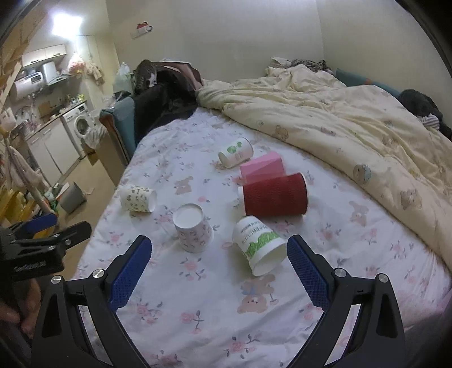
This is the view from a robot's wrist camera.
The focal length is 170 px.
Does the green cup at x=258, y=245 have a width smaller than 4.2 cm? Format: JSON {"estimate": false}
For a robot that picked up the pink-print cup at x=193, y=229, which way would it carry it to reach the pink box at x=261, y=168, left or right in the frame? Format: JSON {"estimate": "right"}
Where is the pink box at x=261, y=168 vertically in the frame compared to the pink-print cup at x=193, y=229, up or down? Format: JSON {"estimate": "up"}
